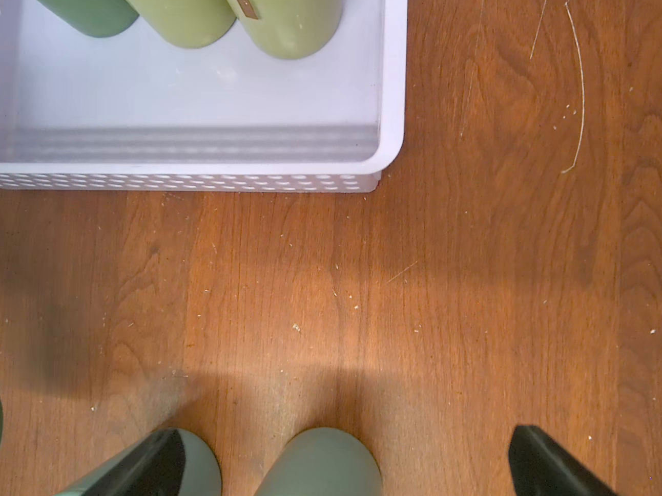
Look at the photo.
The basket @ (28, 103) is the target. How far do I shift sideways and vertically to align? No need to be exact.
It needs 267 mm left and 65 mm up.
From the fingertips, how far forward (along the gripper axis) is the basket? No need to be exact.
240 mm ahead.
